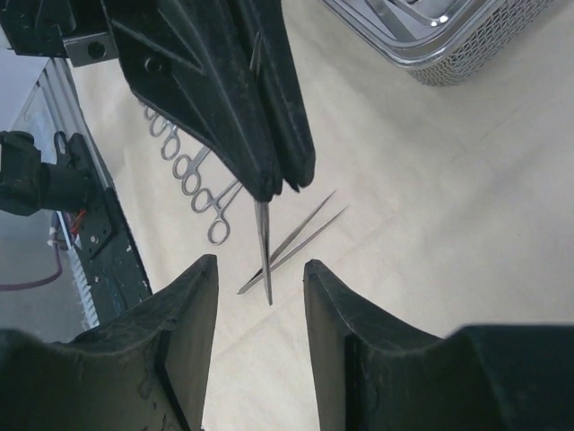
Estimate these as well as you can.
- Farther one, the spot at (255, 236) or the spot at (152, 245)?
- the spot at (152, 245)
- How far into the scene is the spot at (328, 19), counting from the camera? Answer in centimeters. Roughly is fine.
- about 35cm
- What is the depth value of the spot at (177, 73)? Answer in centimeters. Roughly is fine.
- about 13cm
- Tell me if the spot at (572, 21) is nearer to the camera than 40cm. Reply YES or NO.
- YES
